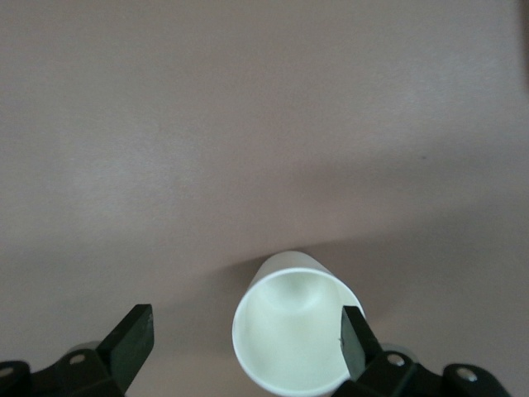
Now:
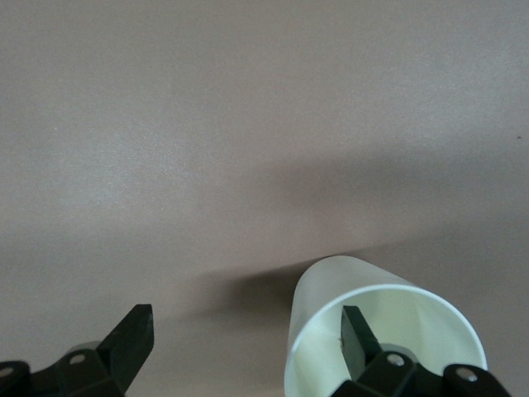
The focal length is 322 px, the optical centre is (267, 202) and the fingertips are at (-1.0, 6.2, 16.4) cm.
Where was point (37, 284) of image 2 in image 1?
[58, 279]
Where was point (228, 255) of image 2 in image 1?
[205, 252]
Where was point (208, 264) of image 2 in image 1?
[190, 260]
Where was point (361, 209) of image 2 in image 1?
[309, 213]
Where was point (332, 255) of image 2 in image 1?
[285, 250]
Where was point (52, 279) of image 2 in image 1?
[70, 274]
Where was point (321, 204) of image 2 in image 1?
[275, 210]
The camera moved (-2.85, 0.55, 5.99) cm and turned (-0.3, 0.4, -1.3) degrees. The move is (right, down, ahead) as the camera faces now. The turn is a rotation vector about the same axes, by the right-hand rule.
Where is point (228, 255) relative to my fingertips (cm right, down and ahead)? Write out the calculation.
In image 1: (205, 252)
Lens distortion: small
Without the rotation = (205, 252) rotated by (0.3, -0.4, 1.3) degrees = (202, 249)
Disparity in x = 202 - 228 = -26 px
Pixels from centre = 202 - 267 = -65 px
Depth = (focal length * move right - pixels from centre * move ahead) / disparity = (322 * (-2.85) - (-65) * 5.99) / (-26) = (-917.7 - (-389.35)) / (-26) = -528.35 / (-26) = 20.3 cm
Right of the camera = (x - centre x) * depth / focal length = (228 - 267) * 20.3 / 322 = -2.5 cm
Down from the camera = (y - centre y) * depth / focal length = (255 - 202) * 20.3 / 322 = 3.3 cm
Offset = (right, down, depth) - fingertips = (-2.5, 3.3, 20.3) - (-1.0, 6.2, 16.4) = (-1.5, -2.9, 3.9) cm
Would the fingertips close on that exact spot? no
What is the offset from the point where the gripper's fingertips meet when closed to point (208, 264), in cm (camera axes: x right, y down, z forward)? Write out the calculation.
In image 1: (190, 260)
Lens distortion: small
Without the rotation = (190, 260) rotated by (0.3, -0.4, 1.3) degrees = (186, 257)
Disparity in x = 186 - 208 = -22 px
Pixels from centre = 186 - 267 = -81 px
Depth = (focal length * move right - pixels from centre * move ahead) / disparity = (322 * (-2.85) - (-81) * 5.99) / (-22) = (-917.7 - (-485.19)) / (-22) = -432.51 / (-22) = 19.7 cm
Right of the camera = (x - centre x) * depth / focal length = (208 - 267) * 19.7 / 322 = -3.6 cm
Down from the camera = (y - centre y) * depth / focal length = (264 - 202) * 19.7 / 322 = 3.8 cm
Offset = (right, down, depth) - fingertips = (-3.6, 3.8, 19.7) - (-1.0, 6.2, 16.4) = (-2.6, -2.4, 3.3) cm
Would the fingertips close on that exact spot? no
